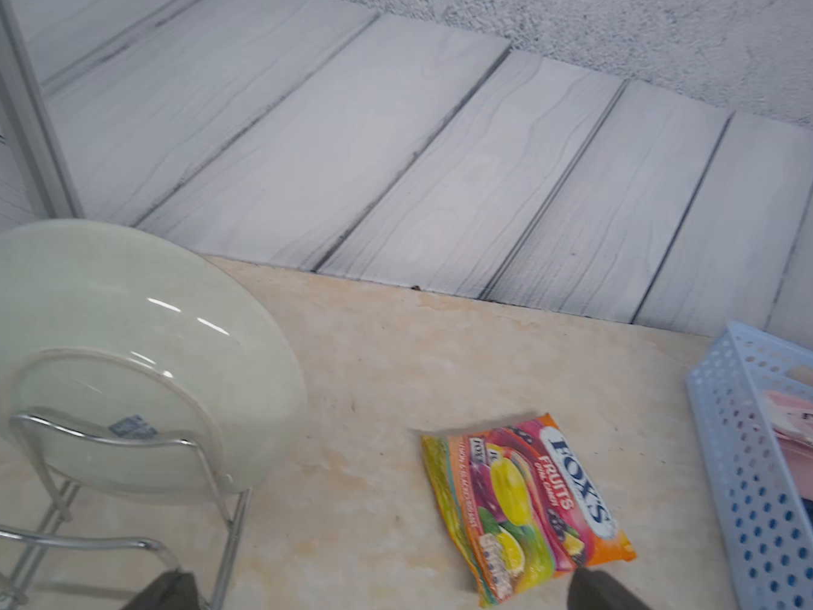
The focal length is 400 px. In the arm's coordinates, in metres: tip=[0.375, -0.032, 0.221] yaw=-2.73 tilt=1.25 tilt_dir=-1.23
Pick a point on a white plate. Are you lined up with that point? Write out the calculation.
White plate: pixel (123, 356)
Spot straight below the gripper: below the picture
Offset right in the picture ≈ -0.095 m
Offset up in the picture ≈ 0.084 m
Picture right, in the arm's axes = (cos(yaw), sin(yaw)) = (cos(-2.73), sin(-2.73)) = (-0.916, -0.400)
Picture up, in the arm's axes = (-sin(yaw), cos(yaw)) = (0.400, -0.916)
Move = offset right × picture right + offset up × picture up = -0.095 × (-0.916, -0.400) + 0.084 × (0.400, -0.916) = (0.121, -0.039) m
New position = tip + move = (0.375, -0.032) + (0.121, -0.039) = (0.496, -0.071) m
Distance to move = √(0.121² + (-0.039)²) = 0.127 m
Lined up (within 0.02 m)? 0.127 ≥ 0.02, so no
